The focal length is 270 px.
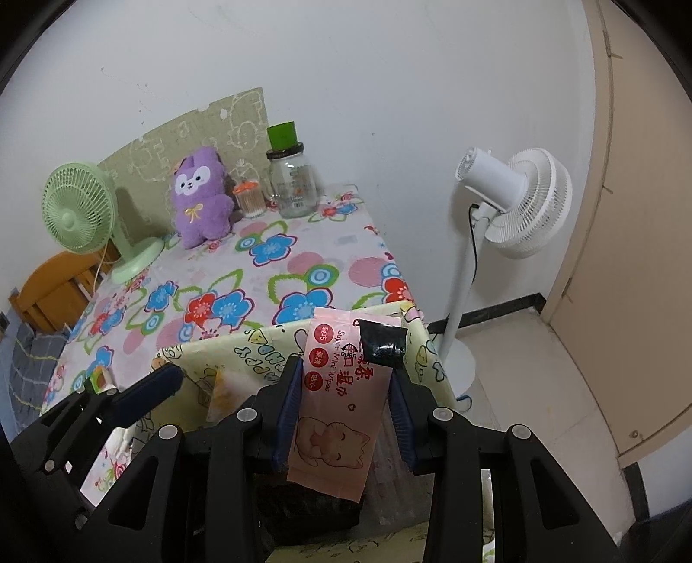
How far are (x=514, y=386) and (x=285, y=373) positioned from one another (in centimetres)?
111.3

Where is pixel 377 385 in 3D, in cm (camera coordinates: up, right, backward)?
(-3.6, 1.4, -10.5)

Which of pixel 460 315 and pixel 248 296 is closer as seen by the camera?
pixel 248 296

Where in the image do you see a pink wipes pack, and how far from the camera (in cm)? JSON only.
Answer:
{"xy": [342, 402], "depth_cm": 10.7}

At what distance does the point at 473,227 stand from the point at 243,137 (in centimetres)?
57.4

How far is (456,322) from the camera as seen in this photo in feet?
2.698

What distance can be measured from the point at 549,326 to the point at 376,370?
54.15 inches

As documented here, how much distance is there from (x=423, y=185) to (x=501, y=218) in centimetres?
22.4

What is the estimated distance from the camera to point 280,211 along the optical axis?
50.2 centimetres

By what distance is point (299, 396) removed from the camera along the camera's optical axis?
106 mm

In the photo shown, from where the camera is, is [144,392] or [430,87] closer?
[144,392]

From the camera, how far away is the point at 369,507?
0.447 feet

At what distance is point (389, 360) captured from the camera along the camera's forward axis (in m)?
0.105

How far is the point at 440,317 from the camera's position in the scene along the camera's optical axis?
3.299ft

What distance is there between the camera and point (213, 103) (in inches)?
16.57

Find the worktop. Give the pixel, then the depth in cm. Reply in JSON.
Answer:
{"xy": [277, 277], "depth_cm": 37.2}

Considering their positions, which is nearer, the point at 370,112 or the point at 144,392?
the point at 144,392

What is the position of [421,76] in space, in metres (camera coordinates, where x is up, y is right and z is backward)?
(0.507, 0.180, -0.439)

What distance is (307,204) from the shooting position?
0.486m
